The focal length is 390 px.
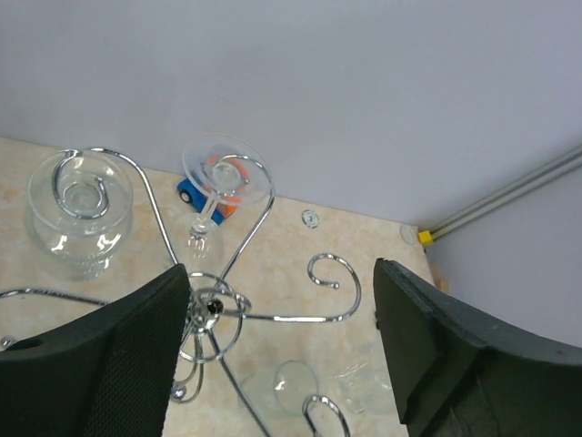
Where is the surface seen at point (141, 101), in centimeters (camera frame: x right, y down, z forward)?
(-20.3, -15.9, 53.0)

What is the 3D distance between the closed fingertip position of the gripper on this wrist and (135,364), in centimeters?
6.8

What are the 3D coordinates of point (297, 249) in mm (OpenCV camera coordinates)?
(13, 60, 747)

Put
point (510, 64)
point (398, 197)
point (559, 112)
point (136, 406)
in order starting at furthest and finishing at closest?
point (398, 197)
point (559, 112)
point (510, 64)
point (136, 406)

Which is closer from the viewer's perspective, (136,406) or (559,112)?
(136,406)

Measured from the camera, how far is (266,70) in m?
0.51

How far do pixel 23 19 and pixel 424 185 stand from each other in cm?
71.0

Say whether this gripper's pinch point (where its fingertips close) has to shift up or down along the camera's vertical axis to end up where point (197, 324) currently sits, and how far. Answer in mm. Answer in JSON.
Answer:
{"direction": "down", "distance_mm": 48}

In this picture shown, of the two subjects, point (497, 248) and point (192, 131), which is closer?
point (192, 131)

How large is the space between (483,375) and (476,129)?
693mm

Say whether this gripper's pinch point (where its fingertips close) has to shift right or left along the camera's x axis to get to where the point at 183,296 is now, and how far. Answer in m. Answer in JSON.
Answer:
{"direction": "left", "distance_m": 0.036}

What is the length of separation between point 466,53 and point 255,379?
21.61 inches

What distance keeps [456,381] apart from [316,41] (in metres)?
0.47

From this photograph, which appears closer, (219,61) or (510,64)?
(219,61)

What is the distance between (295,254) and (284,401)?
257 mm

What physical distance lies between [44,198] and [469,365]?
1.964 ft

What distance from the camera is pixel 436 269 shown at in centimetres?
100.4

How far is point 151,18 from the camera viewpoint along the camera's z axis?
1.401 ft

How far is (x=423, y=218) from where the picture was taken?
962 mm

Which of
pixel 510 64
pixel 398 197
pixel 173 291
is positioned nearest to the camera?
pixel 173 291

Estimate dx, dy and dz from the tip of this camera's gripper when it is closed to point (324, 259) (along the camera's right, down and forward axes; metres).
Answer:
(0.066, 0.060, 0.625)

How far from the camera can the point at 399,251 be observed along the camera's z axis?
91.4 centimetres

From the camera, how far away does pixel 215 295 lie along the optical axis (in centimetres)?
24.8

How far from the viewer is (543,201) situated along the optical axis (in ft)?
2.66

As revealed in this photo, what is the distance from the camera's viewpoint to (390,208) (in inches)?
35.05

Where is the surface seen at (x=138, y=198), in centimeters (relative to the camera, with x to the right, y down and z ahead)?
(-24.2, -3.2, 61.9)

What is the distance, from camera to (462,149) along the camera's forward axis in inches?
28.53
